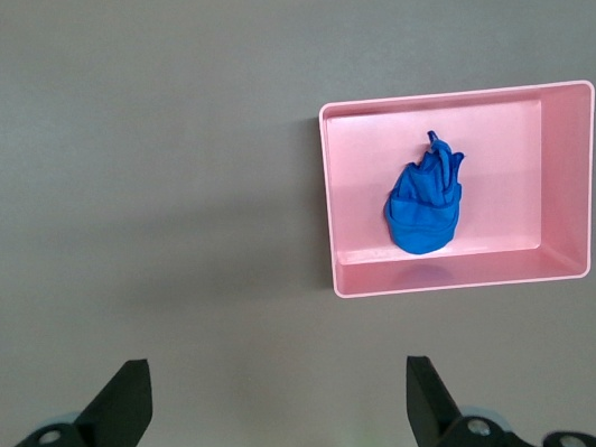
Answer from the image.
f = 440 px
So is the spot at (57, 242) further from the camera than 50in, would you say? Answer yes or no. no
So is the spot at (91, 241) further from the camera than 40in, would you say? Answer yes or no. no
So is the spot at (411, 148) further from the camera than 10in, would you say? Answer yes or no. yes
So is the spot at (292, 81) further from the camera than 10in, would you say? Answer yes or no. yes
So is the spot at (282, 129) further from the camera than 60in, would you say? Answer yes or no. no
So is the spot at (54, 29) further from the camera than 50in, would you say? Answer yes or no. no
